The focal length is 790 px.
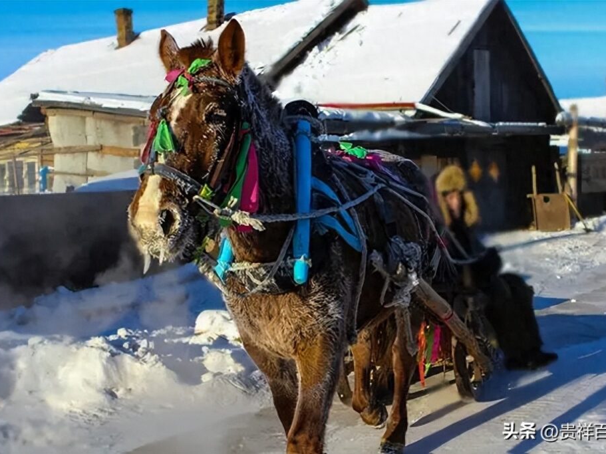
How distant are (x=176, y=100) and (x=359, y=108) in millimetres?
10337

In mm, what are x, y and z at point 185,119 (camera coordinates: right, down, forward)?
(-439, -402, 2931)

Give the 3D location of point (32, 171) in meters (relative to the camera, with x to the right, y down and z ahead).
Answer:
(-5.56, -1.15, 16.16)

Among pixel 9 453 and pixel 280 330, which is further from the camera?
pixel 9 453

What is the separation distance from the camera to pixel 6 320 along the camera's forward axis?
734cm

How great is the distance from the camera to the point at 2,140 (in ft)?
52.3

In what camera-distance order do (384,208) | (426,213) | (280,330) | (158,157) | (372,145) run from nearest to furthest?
1. (158,157)
2. (280,330)
3. (384,208)
4. (426,213)
5. (372,145)

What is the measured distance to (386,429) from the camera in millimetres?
4872

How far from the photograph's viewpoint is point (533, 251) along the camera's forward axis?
14353 mm

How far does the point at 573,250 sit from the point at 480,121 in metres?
3.10

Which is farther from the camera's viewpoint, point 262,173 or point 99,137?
point 99,137

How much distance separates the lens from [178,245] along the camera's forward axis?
113 inches

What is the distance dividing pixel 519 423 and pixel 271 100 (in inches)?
121

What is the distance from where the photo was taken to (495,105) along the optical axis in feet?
63.7

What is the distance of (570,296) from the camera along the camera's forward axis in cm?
1015

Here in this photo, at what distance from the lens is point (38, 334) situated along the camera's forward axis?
687 centimetres

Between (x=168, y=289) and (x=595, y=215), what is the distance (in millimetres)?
13358

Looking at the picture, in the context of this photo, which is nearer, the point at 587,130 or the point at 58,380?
the point at 58,380

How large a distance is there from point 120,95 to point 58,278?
19.6ft

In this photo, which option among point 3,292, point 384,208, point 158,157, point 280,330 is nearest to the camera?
point 158,157

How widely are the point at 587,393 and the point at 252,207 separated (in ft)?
12.8

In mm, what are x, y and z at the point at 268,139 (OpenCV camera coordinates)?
(-148, -374, 3351)

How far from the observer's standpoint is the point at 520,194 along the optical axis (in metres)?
19.4
